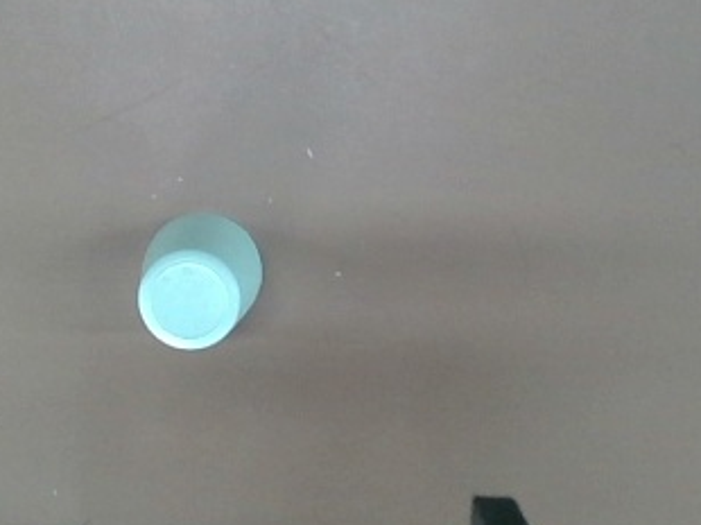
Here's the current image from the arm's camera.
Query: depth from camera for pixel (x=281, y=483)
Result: 23.4 inches
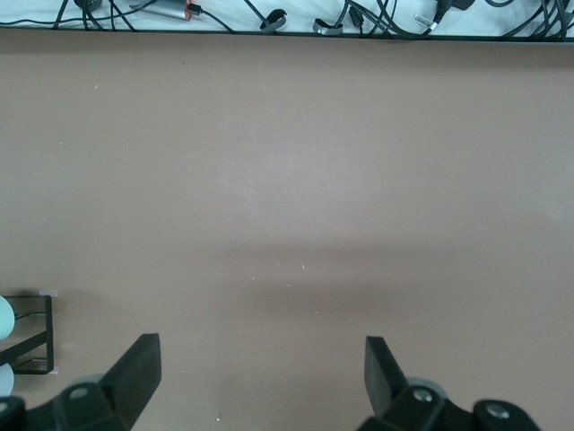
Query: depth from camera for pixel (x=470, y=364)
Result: 22.5 inches
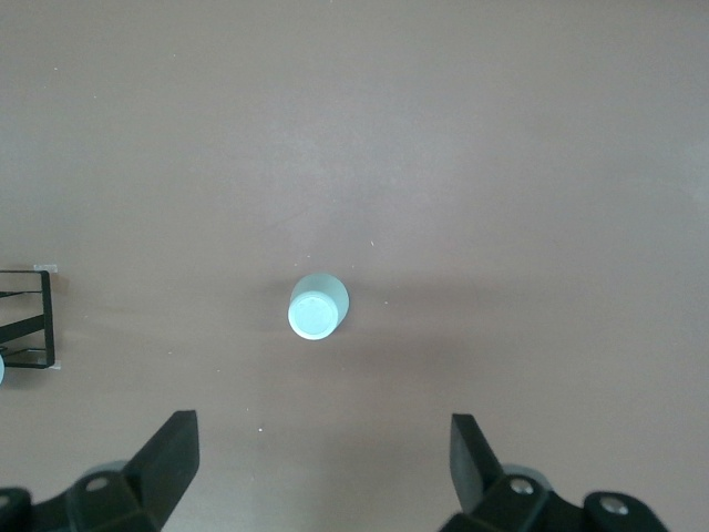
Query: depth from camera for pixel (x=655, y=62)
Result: 20.7 inches
